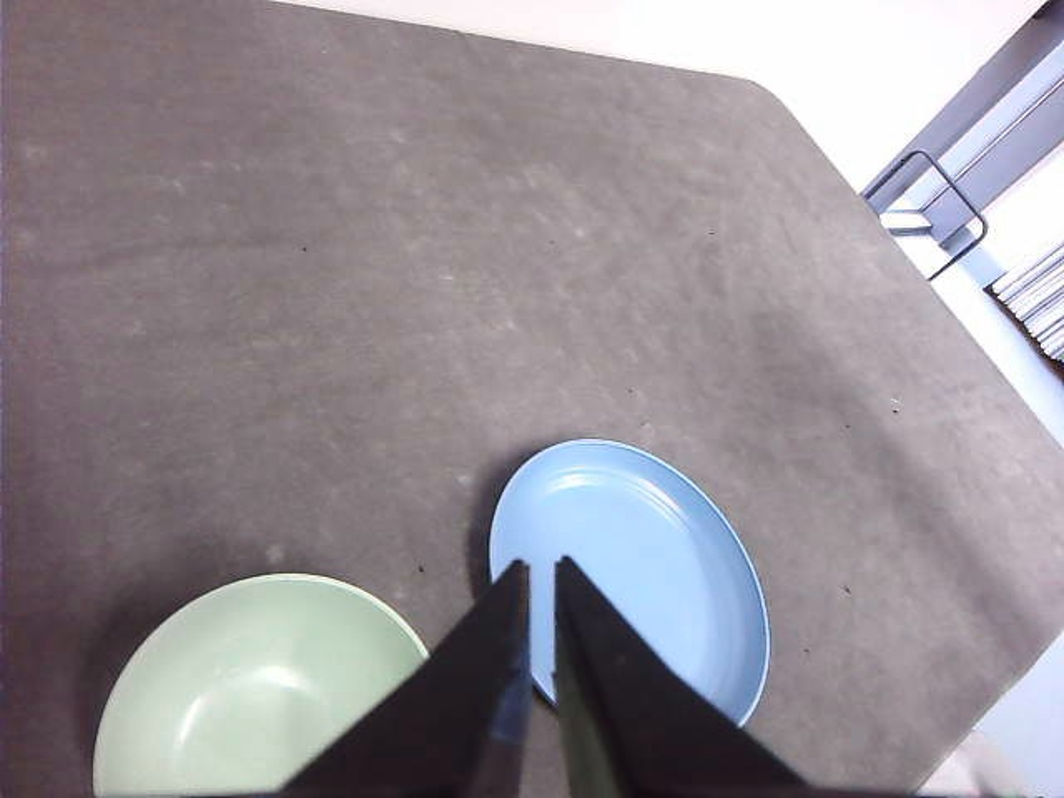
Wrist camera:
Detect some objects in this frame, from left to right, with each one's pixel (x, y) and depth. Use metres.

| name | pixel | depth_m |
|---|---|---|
| light green bowl | [250, 680] | 0.351 |
| blue plate | [667, 559] | 0.508 |

